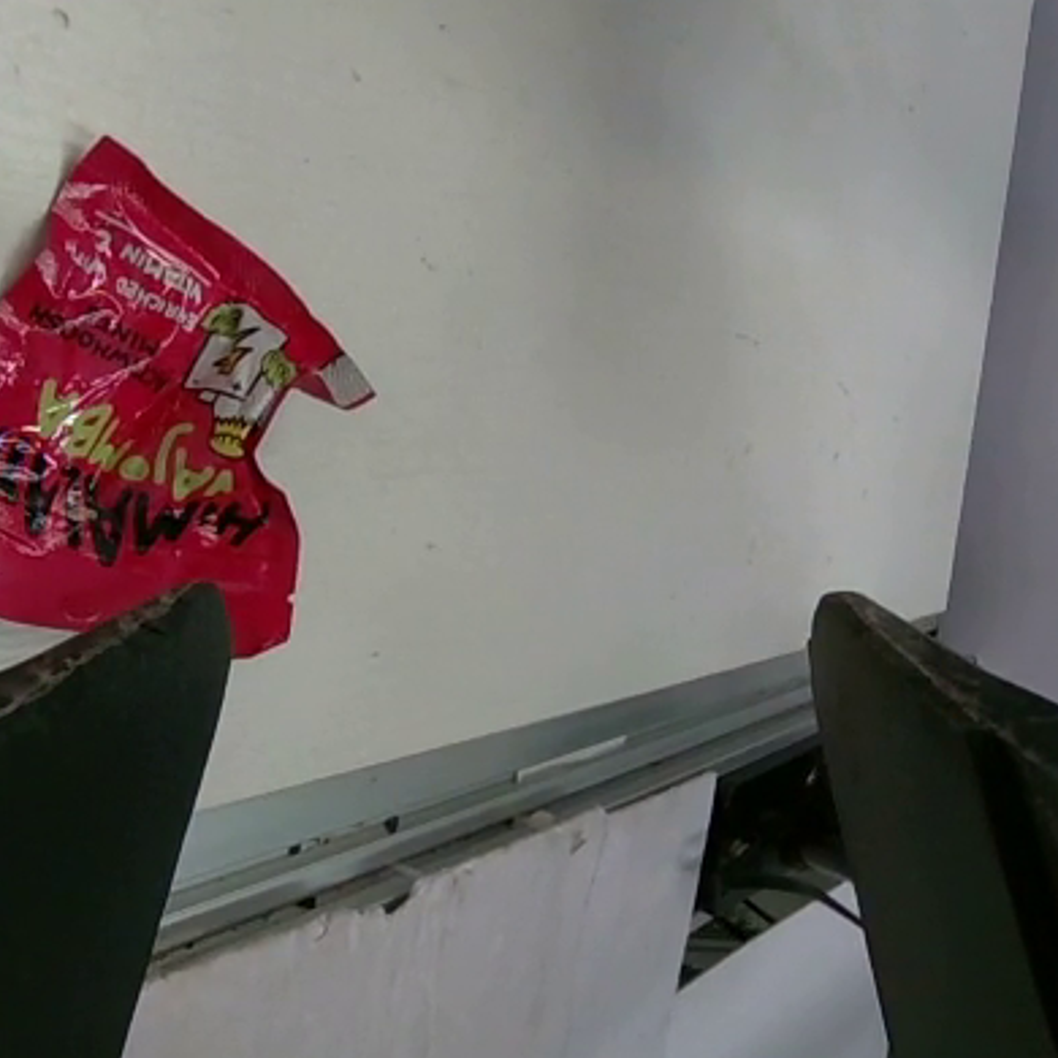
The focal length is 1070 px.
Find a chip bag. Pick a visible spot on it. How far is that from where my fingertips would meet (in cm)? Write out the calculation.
Where the fingertips would meet: at (513, 610), depth ~ 14.9 cm
Chip bag: at (80, 478), depth ~ 23.1 cm
Forward = object depth - fingertip depth = 23.1 - 14.9 = 8.2 cm
Right of the fingertips ~ -9.7 cm
Down from the fingertips ~ -1.9 cm
Total distance = sqrt(forward**2 + right**2 + down**2) = sqrt(8.2**2 + (-9.7)**2 + (-1.9)**2) = 12.8 cm
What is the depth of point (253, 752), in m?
0.294
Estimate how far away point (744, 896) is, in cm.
55.5
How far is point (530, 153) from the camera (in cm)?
34.6
